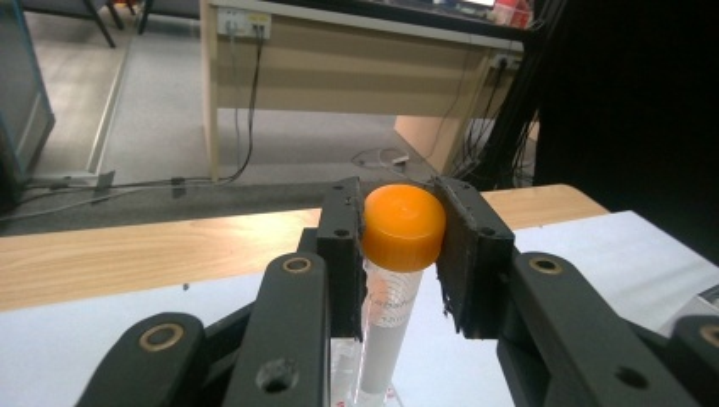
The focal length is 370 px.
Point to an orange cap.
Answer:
(404, 226)

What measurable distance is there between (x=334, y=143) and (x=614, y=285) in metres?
1.757

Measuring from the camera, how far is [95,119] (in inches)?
68.60

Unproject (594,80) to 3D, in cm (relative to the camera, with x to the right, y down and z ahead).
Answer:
(75.0, -38.6, 115.3)

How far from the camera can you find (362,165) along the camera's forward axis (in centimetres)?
189.6

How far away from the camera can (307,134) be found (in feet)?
6.799

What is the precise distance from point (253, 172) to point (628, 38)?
4.652 feet

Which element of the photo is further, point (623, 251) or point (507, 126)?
point (507, 126)

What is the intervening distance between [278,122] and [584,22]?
1524 millimetres

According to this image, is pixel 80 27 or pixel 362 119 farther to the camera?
pixel 80 27

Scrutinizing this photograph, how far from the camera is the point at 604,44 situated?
110.6cm

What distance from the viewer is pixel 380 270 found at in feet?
0.313

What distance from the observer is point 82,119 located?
5.627 feet

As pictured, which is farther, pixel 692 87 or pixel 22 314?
pixel 692 87

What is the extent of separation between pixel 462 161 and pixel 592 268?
60.36 inches

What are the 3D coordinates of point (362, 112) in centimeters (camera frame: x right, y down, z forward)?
(2.0, -38.1, 156.1)

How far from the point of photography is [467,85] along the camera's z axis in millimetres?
1647

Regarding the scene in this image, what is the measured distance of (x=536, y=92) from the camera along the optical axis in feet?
4.441
